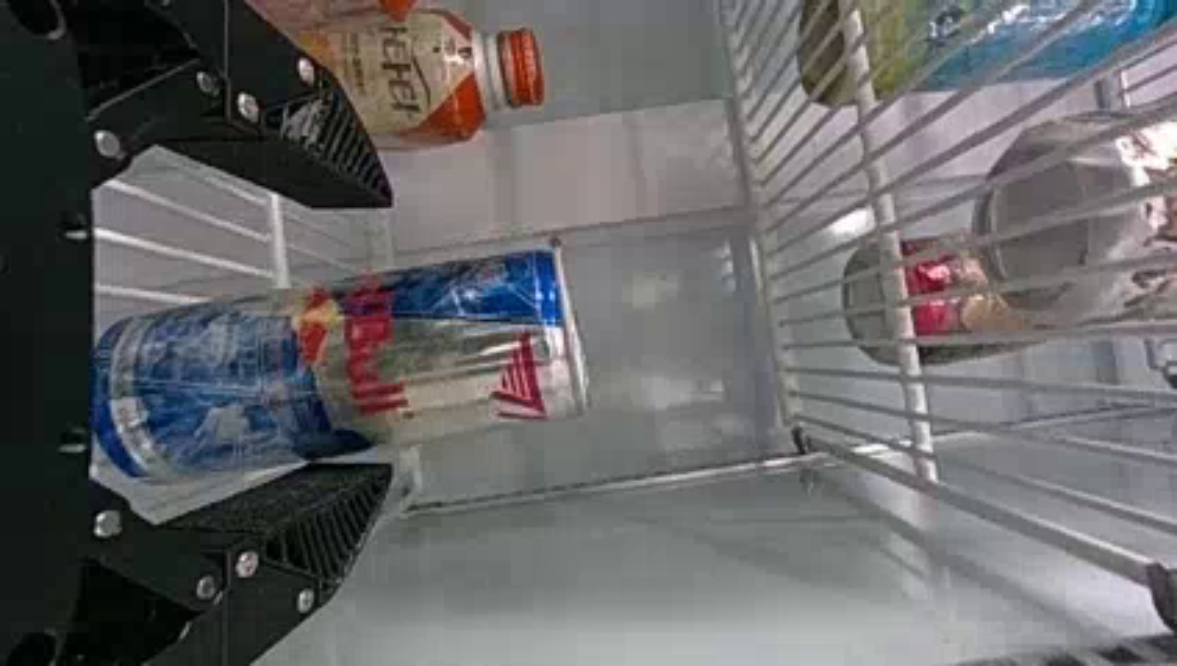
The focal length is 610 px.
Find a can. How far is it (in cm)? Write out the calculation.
Position in the image: (417, 353)
Opposite edges: (321, 289), (348, 451)
Span in the image = √((348 - 321)² + (451 - 289)²) = 164 px
Real span ≈ 4.6 cm
Depth = focal length × real span / span in the image = 610 × 4.6 / 164 = 17.1 cm
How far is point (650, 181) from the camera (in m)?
0.453
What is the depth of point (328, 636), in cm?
23.1
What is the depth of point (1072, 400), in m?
0.465
